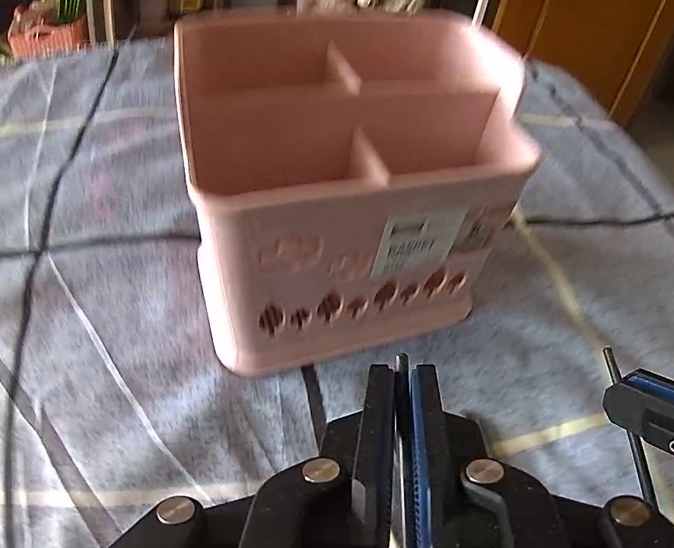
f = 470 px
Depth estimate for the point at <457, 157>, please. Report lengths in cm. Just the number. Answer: 22
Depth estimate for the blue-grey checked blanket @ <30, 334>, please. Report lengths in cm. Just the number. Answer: 22
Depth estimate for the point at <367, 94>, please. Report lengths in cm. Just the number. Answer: 18
